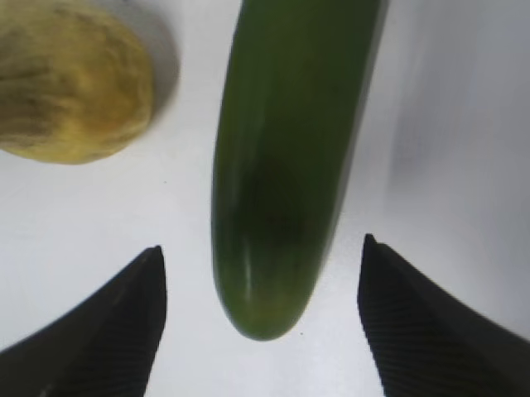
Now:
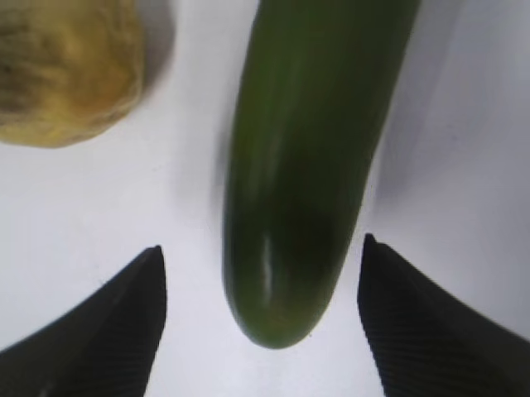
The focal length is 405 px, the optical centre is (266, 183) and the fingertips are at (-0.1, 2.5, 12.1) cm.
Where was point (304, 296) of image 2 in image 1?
[283, 292]
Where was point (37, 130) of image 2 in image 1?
[59, 149]
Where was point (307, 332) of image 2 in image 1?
[291, 325]
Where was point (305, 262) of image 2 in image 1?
[277, 259]
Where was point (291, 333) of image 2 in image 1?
[275, 326]
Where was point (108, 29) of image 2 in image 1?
[115, 66]
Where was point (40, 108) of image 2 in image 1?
[59, 131]
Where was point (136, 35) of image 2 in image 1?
[142, 70]
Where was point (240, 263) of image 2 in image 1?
[224, 261]
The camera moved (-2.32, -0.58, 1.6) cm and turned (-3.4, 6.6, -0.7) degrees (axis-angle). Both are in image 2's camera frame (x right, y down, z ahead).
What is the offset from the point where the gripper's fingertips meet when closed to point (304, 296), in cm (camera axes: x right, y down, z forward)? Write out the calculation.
In image 1: (283, 292)
Lens distortion: small
With the camera's turn undone = (283, 292) rotated by (3.4, -6.6, 0.7) degrees = (235, 267)
Shift in x = 235 - 304 = -69 px
Pixels from centre = 235 - 266 = -31 px
Depth = (focal length * move right - pixels from centre * move ahead) / shift = (405 * (-2.32) - (-31) * 1.6) / (-69) = (-939.6 - (-49.6)) / (-69) = -890 / (-69) = 12.9 cm
Right of the camera = (x - centre x) * depth / focal length = (304 - 266) * 12.9 / 405 = 1.2 cm
Down from the camera = (y - centre y) * depth / focal length = (296 - 183) * 12.9 / 405 = 3.6 cm
From the fingertips = (right, down, depth) - fingertips = (1.2, 3.6, 12.9) - (-0.1, 2.5, 12.1) = (1.3, 1.1, 0.8) cm
Between the fingers? maybe
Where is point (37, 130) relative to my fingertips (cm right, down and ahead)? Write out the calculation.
In image 1: (59, 149)
Lens distortion: small
With the camera's turn undone = (59, 149) rotated by (3.4, -6.6, 0.7) degrees = (-5, 118)
Shift in x = -5 - 37 = -42 px
Pixels from centre = -5 - 266 = -271 px
Depth = (focal length * move right - pixels from centre * move ahead) / shift = (405 * (-2.32) - (-271) * 1.6) / (-42) = (-939.6 - (-433.6)) / (-42) = -506 / (-42) = 12.0 cm
Right of the camera = (x - centre x) * depth / focal length = (37 - 266) * 12.0 / 405 = -6.8 cm
Down from the camera = (y - centre y) * depth / focal length = (130 - 183) * 12.0 / 405 = -1.6 cm
From the fingertips = (right, down, depth) - fingertips = (-6.8, -1.6, 12.0) - (-0.1, 2.5, 12.1) = (-6.7, -4.1, -0.1) cm
Between the fingers? no
